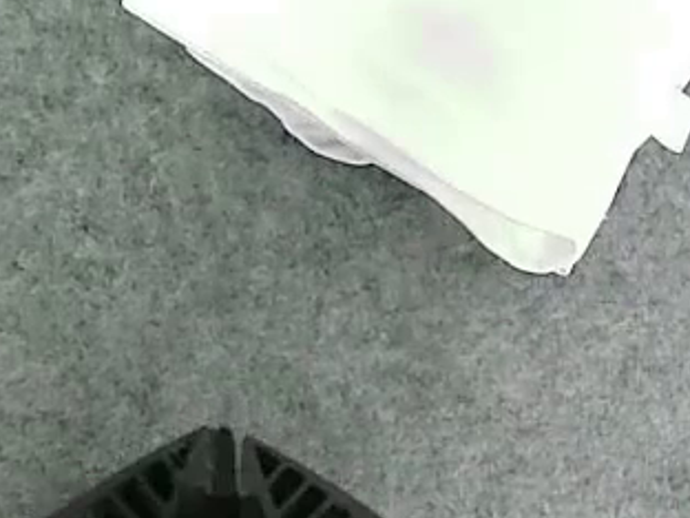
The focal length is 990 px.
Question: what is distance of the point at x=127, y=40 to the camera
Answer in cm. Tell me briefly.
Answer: The camera is separated from the point at x=127, y=40 by 25.6 centimeters.

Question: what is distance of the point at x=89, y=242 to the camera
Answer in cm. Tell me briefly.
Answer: The camera is separated from the point at x=89, y=242 by 25.6 centimeters.

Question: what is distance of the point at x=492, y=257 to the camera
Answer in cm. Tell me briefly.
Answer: The camera is separated from the point at x=492, y=257 by 28.1 centimeters.

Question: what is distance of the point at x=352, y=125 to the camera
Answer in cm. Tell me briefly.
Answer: The camera is separated from the point at x=352, y=125 by 24.2 centimeters.

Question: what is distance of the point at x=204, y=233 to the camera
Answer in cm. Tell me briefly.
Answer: The camera is separated from the point at x=204, y=233 by 26.2 centimeters.

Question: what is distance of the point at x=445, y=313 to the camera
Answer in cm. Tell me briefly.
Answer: The camera is separated from the point at x=445, y=313 by 27.8 centimeters.

